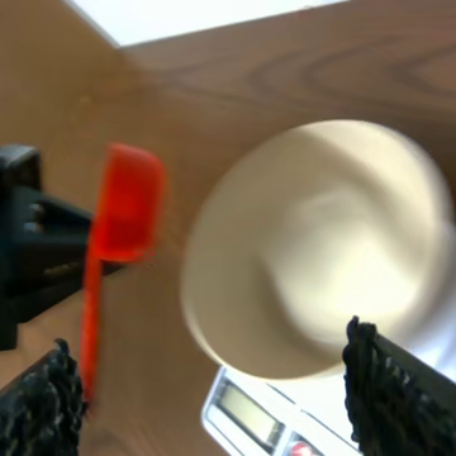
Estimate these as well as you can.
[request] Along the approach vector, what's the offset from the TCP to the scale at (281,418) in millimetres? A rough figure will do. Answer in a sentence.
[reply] The axial distance from the jaws to the scale is 132 mm.
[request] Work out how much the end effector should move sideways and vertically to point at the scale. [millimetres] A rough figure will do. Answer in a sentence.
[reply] To line the gripper up with the scale, it should move 58 mm right and 168 mm down.
